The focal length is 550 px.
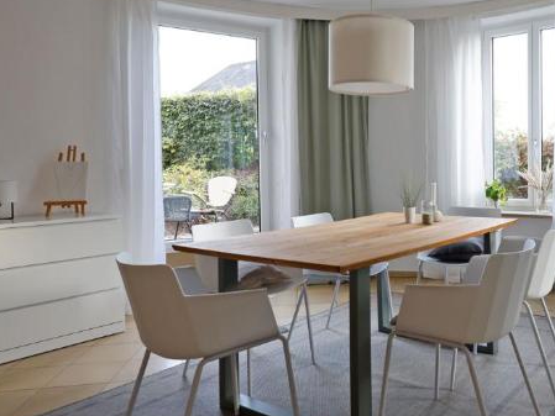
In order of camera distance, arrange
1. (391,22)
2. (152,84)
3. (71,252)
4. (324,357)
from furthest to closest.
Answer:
(152,84), (71,252), (324,357), (391,22)

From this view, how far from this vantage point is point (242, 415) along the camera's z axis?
263 centimetres

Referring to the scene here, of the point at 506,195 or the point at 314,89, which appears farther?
the point at 314,89

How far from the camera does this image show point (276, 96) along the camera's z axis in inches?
209

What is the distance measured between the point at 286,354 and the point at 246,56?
153 inches

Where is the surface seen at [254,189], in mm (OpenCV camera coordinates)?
(-175, -191, 5490)

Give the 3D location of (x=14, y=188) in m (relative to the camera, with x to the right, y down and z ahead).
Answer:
(-1.54, -0.14, 3.84)

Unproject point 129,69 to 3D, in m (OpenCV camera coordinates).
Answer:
(-1.07, -1.07, 4.51)

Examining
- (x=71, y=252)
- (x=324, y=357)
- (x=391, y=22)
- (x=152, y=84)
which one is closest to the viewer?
(x=391, y=22)

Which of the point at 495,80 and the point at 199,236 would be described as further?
the point at 495,80

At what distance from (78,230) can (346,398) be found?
7.07 feet

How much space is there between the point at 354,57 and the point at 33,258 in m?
2.36

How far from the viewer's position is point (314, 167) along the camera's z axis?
536 centimetres

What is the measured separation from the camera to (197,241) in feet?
9.45

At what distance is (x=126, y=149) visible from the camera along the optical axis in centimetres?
454

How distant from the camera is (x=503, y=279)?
6.00 feet

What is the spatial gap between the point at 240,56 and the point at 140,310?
3800 mm

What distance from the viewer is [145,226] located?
464cm

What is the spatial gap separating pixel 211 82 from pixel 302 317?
2.39 meters

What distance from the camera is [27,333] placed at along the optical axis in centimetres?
377

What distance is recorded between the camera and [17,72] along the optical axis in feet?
13.6

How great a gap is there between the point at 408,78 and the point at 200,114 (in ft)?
9.03
